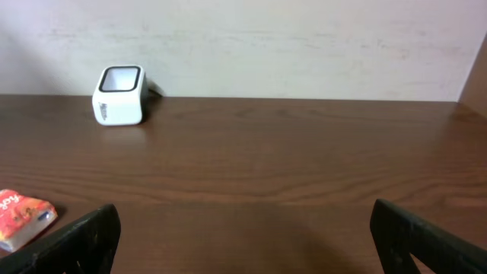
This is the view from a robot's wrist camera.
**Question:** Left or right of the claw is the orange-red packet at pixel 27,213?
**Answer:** For the orange-red packet at pixel 27,213, it's left.

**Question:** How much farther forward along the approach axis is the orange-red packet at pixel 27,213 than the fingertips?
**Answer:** Roughly 12.6 centimeters ahead of the tips.

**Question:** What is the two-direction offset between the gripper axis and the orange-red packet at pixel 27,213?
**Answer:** It's 22.4 centimeters left and 10.9 centimeters down.

